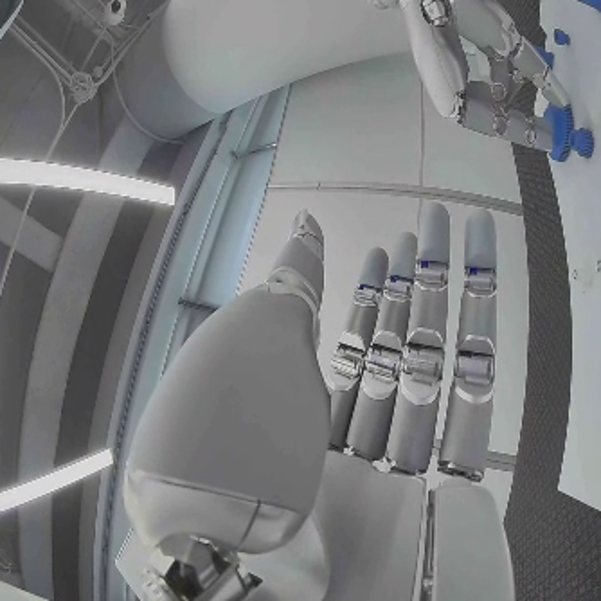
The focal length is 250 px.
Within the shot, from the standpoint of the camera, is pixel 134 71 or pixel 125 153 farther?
pixel 125 153

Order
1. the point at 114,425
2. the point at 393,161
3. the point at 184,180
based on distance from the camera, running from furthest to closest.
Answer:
the point at 184,180 → the point at 114,425 → the point at 393,161

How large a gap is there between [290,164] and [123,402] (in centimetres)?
176.7

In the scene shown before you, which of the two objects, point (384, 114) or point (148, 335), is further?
point (148, 335)

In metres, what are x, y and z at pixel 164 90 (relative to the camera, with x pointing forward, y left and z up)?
(1.355, 0.963, 1.213)

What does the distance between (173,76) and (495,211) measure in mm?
1962

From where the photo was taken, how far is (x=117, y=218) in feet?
5.215

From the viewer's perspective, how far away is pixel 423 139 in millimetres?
1064

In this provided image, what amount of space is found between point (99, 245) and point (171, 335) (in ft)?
2.753

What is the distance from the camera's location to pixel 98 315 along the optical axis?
1.488 m

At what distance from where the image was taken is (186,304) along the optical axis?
6.414 feet

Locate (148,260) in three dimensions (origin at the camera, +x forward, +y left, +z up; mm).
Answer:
(1638, 1153, 254)

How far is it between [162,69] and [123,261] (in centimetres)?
119.4

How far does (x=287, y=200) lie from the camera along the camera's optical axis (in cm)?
131.7

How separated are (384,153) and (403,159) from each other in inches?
4.21

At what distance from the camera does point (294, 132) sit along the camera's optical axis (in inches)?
55.94

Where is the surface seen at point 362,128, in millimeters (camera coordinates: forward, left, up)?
(1224, -348, 773)

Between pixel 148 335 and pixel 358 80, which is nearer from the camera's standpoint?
pixel 358 80

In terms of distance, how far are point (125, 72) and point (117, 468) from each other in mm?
2411

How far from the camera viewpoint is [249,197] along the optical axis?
2018 mm

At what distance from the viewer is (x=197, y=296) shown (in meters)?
1.978

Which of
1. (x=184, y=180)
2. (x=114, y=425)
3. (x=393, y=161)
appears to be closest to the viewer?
(x=393, y=161)

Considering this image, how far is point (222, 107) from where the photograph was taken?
1537mm
